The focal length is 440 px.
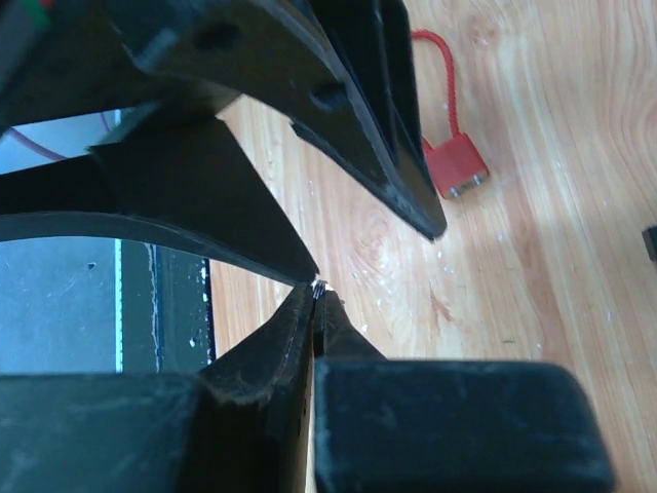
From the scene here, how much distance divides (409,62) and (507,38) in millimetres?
201

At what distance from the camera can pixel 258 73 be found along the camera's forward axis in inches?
3.22

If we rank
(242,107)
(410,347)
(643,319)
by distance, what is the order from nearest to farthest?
1. (643,319)
2. (410,347)
3. (242,107)

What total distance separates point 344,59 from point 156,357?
376 mm

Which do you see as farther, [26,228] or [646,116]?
[646,116]

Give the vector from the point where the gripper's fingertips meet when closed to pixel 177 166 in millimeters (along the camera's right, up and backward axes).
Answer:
(-48, 45, -2)

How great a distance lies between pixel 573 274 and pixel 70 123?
59.1cm

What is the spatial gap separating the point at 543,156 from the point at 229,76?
0.25 metres

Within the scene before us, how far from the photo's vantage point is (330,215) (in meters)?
0.35

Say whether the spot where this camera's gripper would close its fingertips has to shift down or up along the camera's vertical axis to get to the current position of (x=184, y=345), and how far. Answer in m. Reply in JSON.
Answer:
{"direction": "down", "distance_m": 0.074}

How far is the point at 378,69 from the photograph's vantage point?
0.12 meters

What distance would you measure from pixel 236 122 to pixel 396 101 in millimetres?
309

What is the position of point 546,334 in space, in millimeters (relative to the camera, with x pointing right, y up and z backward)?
(129, -52, -257)

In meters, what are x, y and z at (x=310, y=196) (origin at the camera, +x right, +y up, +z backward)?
(-0.015, 0.041, -0.362)

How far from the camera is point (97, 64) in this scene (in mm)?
87

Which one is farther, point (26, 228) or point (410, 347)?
point (410, 347)

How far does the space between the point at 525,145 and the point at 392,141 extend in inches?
7.47

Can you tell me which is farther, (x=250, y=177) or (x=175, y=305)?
(x=175, y=305)

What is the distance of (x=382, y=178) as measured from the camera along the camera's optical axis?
0.403 feet

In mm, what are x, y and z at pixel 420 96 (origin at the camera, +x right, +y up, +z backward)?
(68, 112, -325)

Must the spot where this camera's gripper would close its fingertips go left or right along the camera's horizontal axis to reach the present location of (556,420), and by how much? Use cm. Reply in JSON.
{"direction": "right", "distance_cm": 2.1}

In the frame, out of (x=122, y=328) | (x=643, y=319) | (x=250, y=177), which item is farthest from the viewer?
(x=122, y=328)

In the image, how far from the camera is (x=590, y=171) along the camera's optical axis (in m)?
0.26

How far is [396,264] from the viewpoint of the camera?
1.029 ft

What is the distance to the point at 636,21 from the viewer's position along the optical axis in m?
0.26

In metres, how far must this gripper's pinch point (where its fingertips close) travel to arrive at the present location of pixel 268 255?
0.03

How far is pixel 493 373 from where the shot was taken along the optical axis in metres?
0.03
